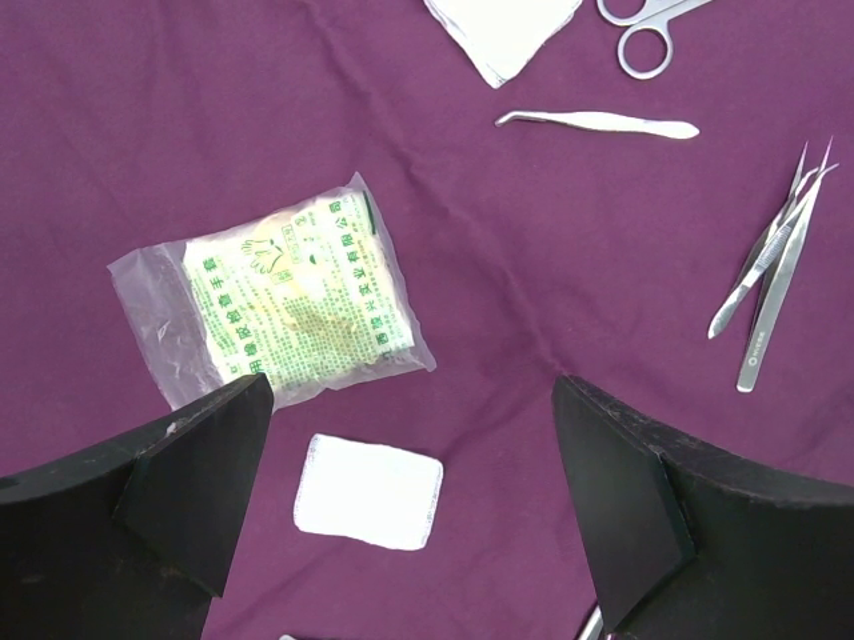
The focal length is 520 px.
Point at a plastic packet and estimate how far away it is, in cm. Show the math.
Position in the image: (291, 294)
Edges: (145, 357), (400, 270)
Apparent size = √((400 - 145)² + (357 - 270)²) = 269 px
True size ≈ 11.9 cm
Distance from the camera = focal length · true size / apparent size = 520 · 11.9 / 269 = 23.0 cm
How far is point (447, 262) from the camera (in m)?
0.25
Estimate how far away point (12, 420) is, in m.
0.24
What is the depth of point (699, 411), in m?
0.27
